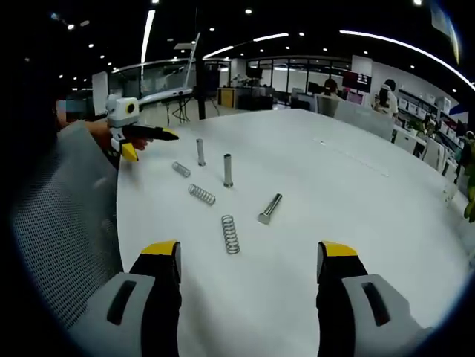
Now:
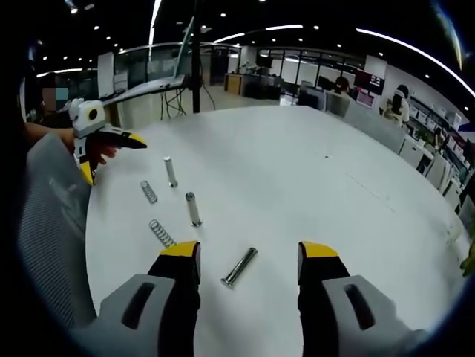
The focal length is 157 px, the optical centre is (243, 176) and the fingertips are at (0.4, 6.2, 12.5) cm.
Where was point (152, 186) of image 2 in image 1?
[183, 167]
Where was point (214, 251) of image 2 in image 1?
[247, 201]
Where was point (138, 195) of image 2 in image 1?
[170, 175]
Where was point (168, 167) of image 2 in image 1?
[198, 148]
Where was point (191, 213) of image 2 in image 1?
[226, 173]
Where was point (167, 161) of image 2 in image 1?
[198, 141]
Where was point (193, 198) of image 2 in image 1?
[229, 158]
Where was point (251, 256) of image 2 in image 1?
[278, 199]
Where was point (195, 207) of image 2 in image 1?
[230, 167]
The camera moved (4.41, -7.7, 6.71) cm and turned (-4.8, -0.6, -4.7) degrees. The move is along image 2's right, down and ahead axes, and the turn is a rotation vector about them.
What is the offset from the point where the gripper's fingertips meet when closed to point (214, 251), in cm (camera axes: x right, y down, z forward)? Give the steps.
In image 1: (247, 201)
Lens distortion: too large to triangulate
Depth by eye ≈ 18.0 cm
Right of the camera ≈ -3.7 cm
Down from the camera ≈ 9.5 cm
Offset = (right, down, depth) − fingertips = (-3.7, 9.5, 18.0) − (0.4, 6.2, 12.5) = (-4.1, 3.3, 5.5) cm
Would the fingertips close on that exact spot? no
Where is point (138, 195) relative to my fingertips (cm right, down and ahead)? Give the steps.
In image 1: (170, 175)
Lens distortion: too large to triangulate
Depth by eye ≈ 24.0 cm
Right of the camera ≈ -19.2 cm
Down from the camera ≈ 3.6 cm
Offset = (right, down, depth) − fingertips = (-19.2, 3.6, 24.0) − (0.4, 6.2, 12.5) = (-19.6, -2.6, 11.5) cm
Would the fingertips close on that exact spot? no
